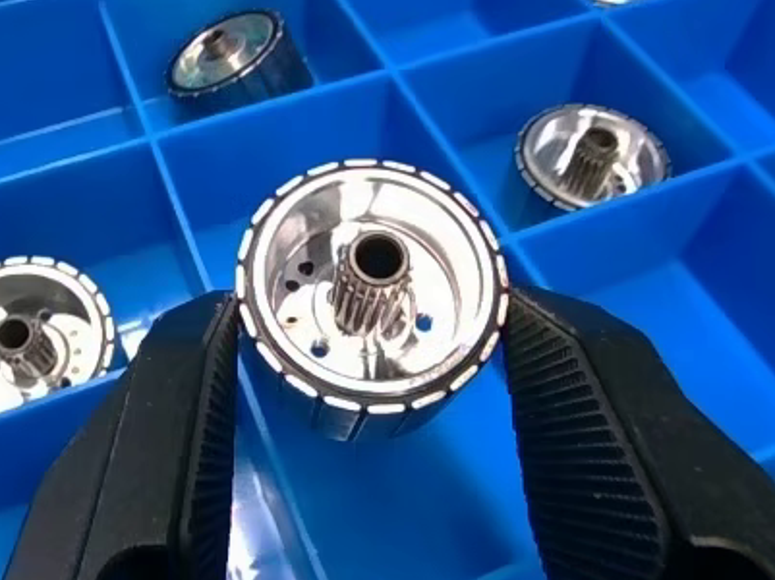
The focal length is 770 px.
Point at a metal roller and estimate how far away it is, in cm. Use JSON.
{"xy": [372, 271], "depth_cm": 10.4}
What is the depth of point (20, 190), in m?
0.15
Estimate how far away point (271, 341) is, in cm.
9.6
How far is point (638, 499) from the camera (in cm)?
6.3
